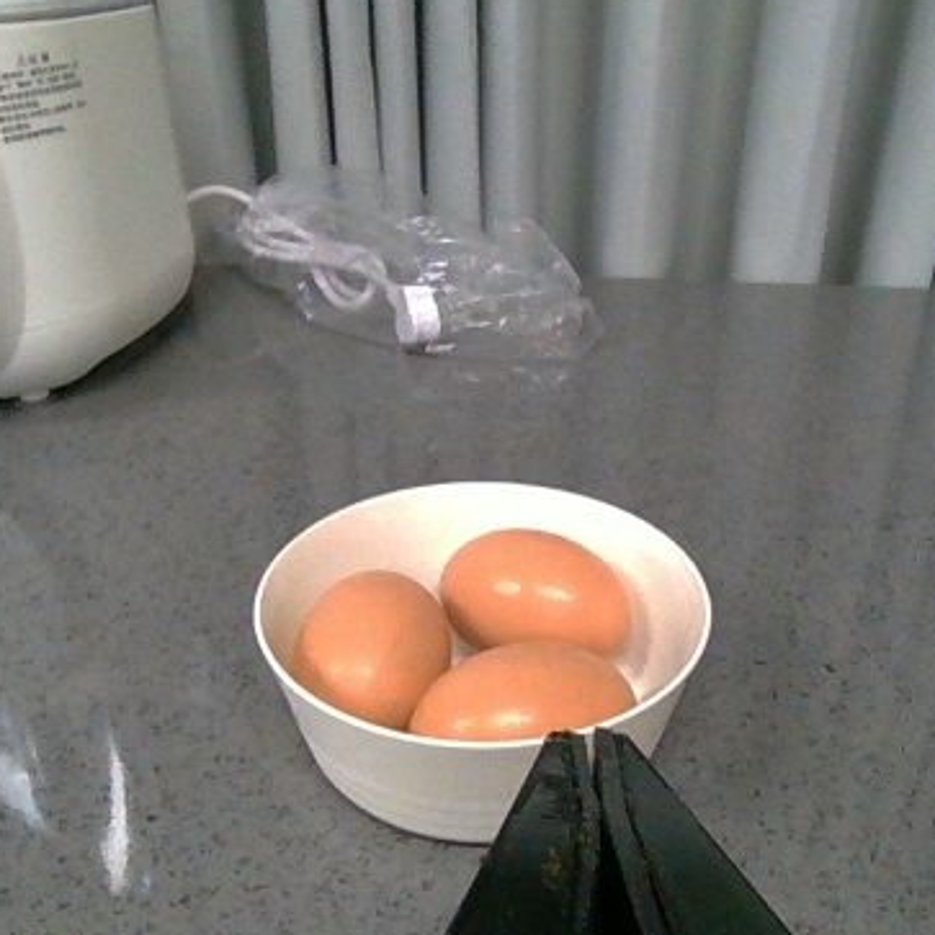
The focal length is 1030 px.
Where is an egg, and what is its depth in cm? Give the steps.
Location: (526, 689)
Endpoints: (423, 699), (623, 681)
Apparent span = sqrt((623 - 423)^2 + (699 - 681)^2) = 201 px
True span: about 4.8 cm
Distance = focal length * true span / apparent span = 1030 * 4.8 / 201 = 24.6 cm
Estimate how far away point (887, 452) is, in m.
0.447
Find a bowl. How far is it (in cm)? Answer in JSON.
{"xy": [441, 789], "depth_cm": 23.0}
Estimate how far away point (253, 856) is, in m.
0.249
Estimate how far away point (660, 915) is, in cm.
7.4
